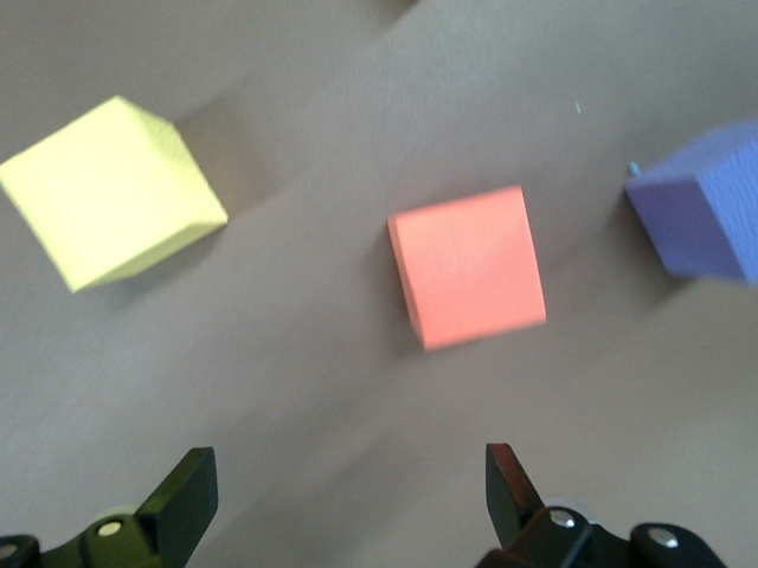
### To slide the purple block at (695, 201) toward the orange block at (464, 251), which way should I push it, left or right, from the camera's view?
left

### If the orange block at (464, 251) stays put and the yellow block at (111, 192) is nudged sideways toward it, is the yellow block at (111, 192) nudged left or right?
right

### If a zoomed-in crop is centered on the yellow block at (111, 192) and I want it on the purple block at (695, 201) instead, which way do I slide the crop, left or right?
right

